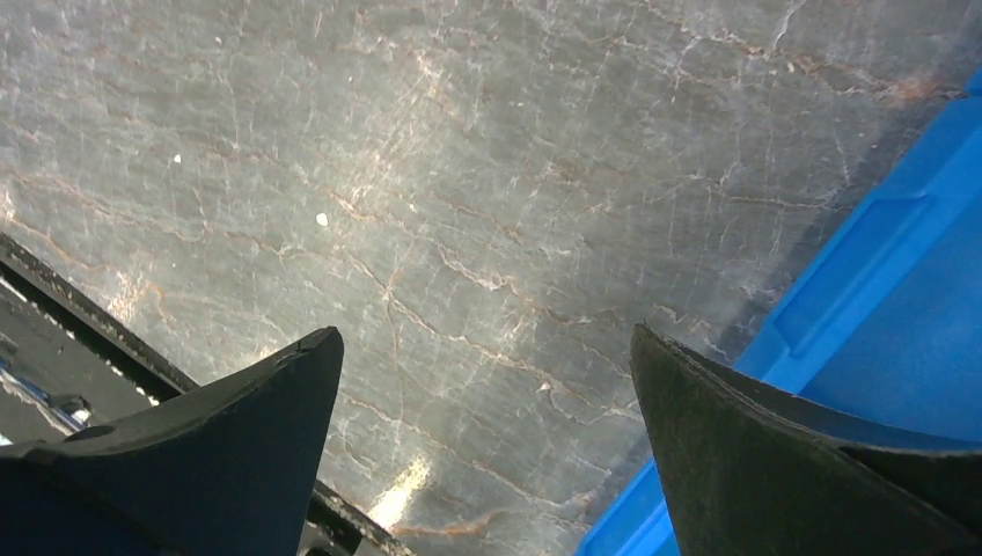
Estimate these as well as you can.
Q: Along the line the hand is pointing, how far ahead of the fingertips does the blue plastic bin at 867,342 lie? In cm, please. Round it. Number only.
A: 5
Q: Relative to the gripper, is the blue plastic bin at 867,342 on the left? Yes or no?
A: no
